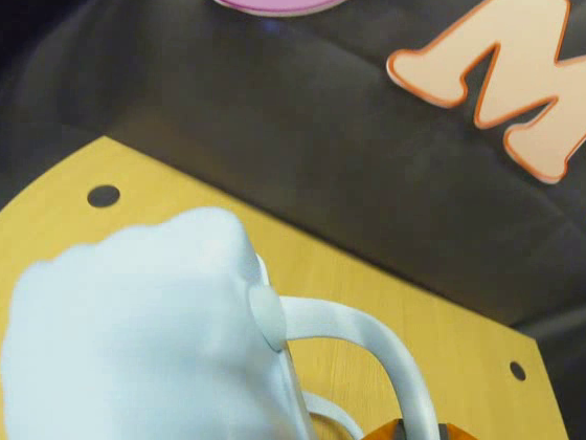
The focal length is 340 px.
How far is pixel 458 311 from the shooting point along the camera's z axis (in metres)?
0.58

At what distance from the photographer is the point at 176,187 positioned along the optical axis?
21.53 inches

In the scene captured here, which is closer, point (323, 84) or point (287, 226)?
point (323, 84)

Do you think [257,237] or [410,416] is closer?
[410,416]

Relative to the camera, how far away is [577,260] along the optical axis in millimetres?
443

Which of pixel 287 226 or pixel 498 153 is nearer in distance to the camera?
pixel 498 153

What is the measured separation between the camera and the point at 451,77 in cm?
35.3

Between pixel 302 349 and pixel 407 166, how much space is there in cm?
31.3

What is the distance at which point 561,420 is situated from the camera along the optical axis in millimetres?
392

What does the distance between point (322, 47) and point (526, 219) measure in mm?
421

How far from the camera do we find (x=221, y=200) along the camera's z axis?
56.2 centimetres

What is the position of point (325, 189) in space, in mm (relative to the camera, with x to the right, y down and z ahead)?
(47, -52, 504)

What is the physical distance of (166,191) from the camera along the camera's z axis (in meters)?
0.53

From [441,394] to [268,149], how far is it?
493 mm

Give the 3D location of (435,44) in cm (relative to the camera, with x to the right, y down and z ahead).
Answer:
(13.9, -25.3, 33.5)

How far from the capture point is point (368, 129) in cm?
42.5

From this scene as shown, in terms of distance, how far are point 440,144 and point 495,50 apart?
16.7cm

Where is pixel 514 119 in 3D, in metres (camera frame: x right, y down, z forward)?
(0.270, -0.169, 0.359)

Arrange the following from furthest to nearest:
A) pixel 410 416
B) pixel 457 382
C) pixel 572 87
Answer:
pixel 457 382 → pixel 572 87 → pixel 410 416

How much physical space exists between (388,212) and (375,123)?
0.16 metres

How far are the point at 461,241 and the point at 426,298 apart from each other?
0.511ft

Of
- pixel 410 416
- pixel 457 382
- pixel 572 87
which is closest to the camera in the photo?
pixel 410 416

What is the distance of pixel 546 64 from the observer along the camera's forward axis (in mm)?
303
